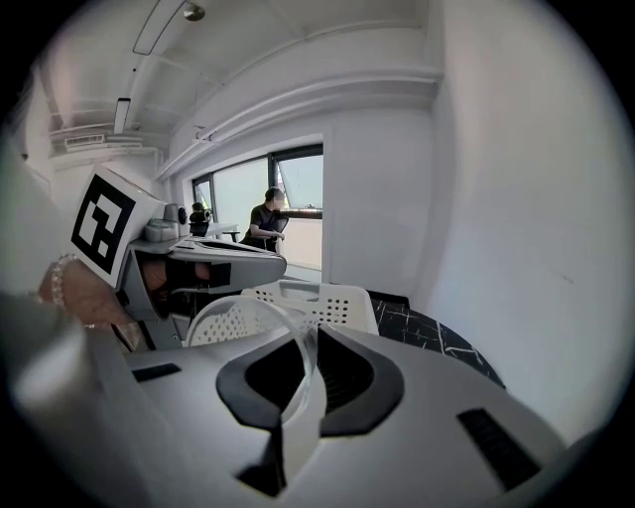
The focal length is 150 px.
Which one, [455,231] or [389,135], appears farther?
[389,135]

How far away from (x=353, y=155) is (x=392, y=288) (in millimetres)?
1454

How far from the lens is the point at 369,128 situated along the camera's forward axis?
3.656 feet

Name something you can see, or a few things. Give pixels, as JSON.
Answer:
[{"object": "clear cup", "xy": [248, 318]}]

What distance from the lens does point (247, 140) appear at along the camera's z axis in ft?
5.383

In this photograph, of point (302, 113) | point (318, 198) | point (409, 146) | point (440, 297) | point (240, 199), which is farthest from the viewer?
point (240, 199)

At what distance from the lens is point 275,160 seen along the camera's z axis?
1.859 metres

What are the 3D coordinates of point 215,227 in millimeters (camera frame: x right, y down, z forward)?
(-1435, -349, 1842)

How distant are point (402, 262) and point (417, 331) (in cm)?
119.8

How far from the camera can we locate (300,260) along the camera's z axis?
7.420 ft

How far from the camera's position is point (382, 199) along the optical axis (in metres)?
1.311

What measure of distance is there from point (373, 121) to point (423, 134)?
0.461 m

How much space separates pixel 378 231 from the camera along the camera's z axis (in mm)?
1431

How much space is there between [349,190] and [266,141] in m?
1.221

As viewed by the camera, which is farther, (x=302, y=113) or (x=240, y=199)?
(x=240, y=199)

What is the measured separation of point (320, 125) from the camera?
1.258 metres

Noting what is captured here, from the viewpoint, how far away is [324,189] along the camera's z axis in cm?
149.7

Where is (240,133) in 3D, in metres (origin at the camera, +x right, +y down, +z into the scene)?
(-1.019, -1.560, 1.522)
